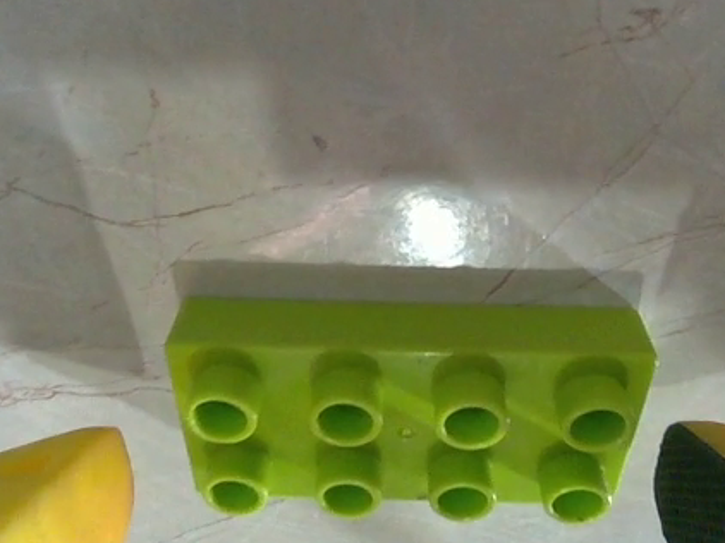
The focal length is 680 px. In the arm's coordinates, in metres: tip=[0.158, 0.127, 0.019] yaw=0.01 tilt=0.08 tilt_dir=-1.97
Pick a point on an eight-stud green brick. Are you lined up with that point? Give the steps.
Eight-stud green brick: pixel (413, 420)
Spot straight below the gripper: (394, 453)
Error right in the picture ≈ 0.002 m
Error up in the picture ≈ 0.005 m
Picture right, in the arm's axes = (cos(yaw), sin(yaw)) = (cos(0.01), sin(0.01)) = (1.000, 0.010)
Picture up, in the arm's axes = (-sin(yaw), cos(yaw)) = (-0.010, 1.000)
Move = error right × picture right + error up × picture up = 0.002 × (1.000, 0.010) + 0.005 × (-0.010, 1.000) = (0.002, 0.005) m
Target = tip + move = (0.158, 0.127) + (0.002, 0.005) = (0.160, 0.132) m
Length of the move = √(0.002² + 0.005²) = 0.005 m
Lined up (within 0.02 m)? 0.005 < 0.02, so yes
